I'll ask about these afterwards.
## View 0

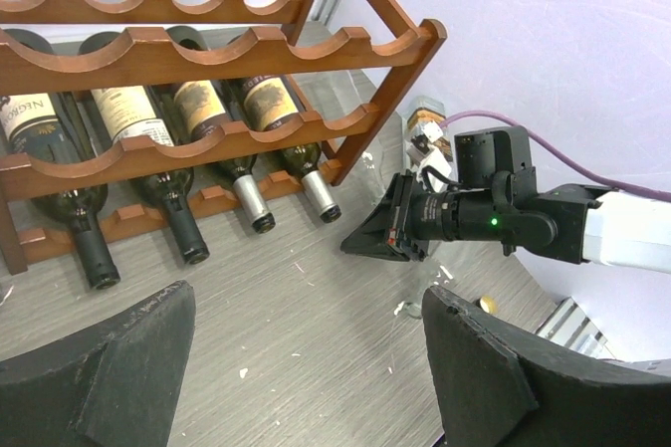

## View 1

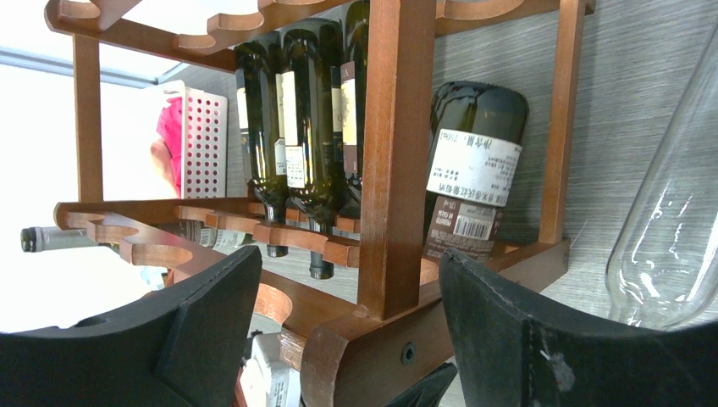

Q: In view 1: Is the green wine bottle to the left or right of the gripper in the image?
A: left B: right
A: B
